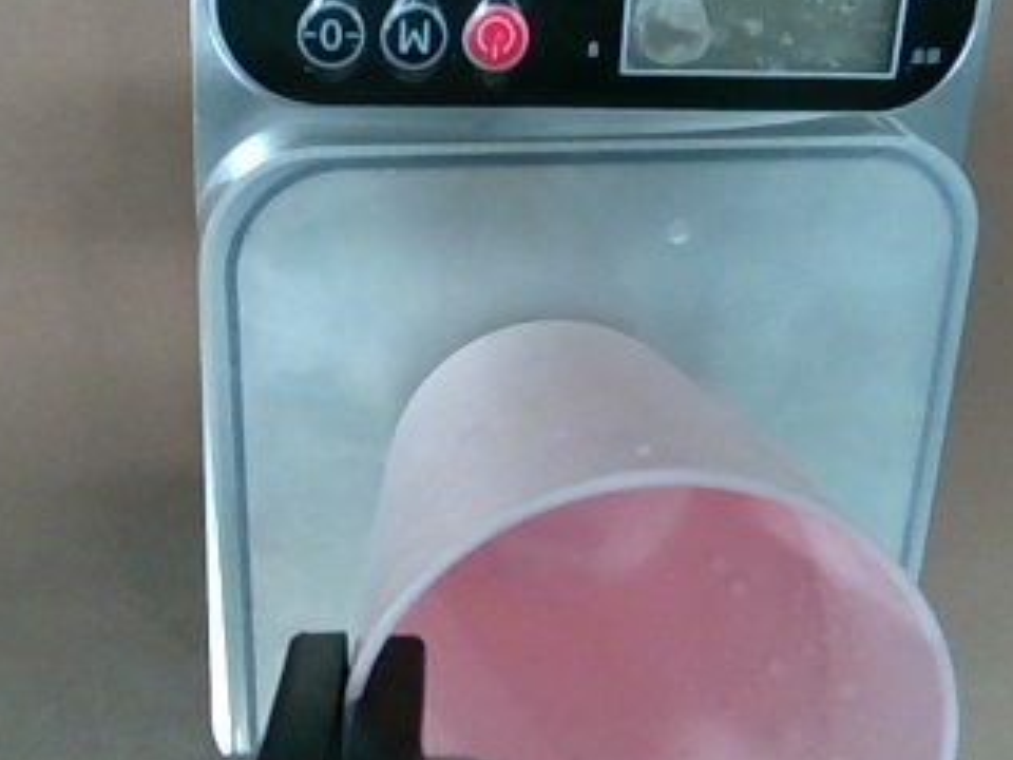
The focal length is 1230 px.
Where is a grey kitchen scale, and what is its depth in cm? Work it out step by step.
Position in the image: (628, 74)
Opposite edges: (202, 277), (971, 258)
Span in pixels = sqrt((971 - 202)^2 + (277 - 258)^2) = 769 px
Actual span: about 14.1 cm
Distance = focal length * actual span / span in pixels = 1230 * 14.1 / 769 = 22.6 cm
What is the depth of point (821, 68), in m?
0.22
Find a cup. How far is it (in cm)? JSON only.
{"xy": [656, 628], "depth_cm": 21.0}
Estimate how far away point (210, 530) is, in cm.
23.2
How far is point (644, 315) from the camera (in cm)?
22.3
